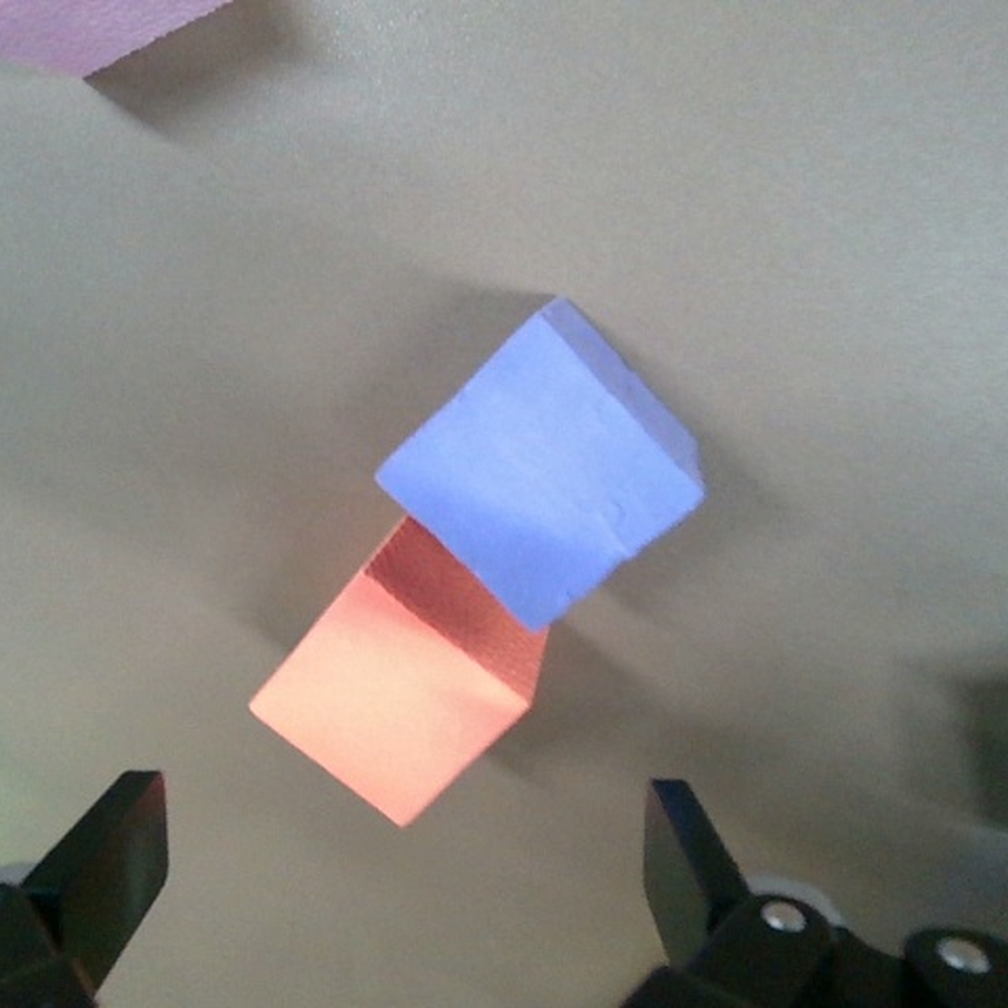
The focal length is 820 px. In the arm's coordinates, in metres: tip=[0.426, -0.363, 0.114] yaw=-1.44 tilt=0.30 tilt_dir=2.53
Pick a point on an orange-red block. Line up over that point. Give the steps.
Orange-red block: pixel (416, 670)
Spot straight below the gripper: (467, 672)
Offset right in the image ~ -0.014 m
Offset up in the image ~ 0.000 m
Image right, in the arm's axes = (cos(yaw), sin(yaw)) = (cos(-1.44), sin(-1.44)) = (0.130, -0.991)
Image up, in the arm's axes = (-sin(yaw), cos(yaw)) = (0.991, 0.130)
Move = offset right * image right + offset up * image up = -0.014 * (0.130, -0.991) + 0.000 * (0.991, 0.130) = (-0.002, 0.014) m
Target = tip + move = (0.426, -0.363) + (-0.002, 0.014) = (0.424, -0.349) m
Length of the move = sqrt((-0.002)**2 + 0.014**2) = 0.014 m
Already lined up (within 0.02 m)? 0.014 < 0.02, so yes
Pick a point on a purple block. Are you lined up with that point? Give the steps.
Purple block: pixel (557, 467)
Spot straight below the gripper: (467, 672)
Offset right in the image ~ 0.023 m
Offset up in the image ~ 0.060 m
Image right, in the arm's axes = (cos(yaw), sin(yaw)) = (cos(-1.44), sin(-1.44)) = (0.130, -0.991)
Image up, in the arm's axes = (-sin(yaw), cos(yaw)) = (0.991, 0.130)
Move = offset right * image right + offset up * image up = 0.023 * (0.130, -0.991) + 0.060 * (0.991, 0.130) = (0.062, -0.015) m
Target = tip + move = (0.426, -0.363) + (0.062, -0.015) = (0.488, -0.378) m
Length of the move = sqrt(0.062**2 + (-0.015)**2) = 0.064 m
Lined up (within 0.02 m)? 0.064 >= 0.02, so no
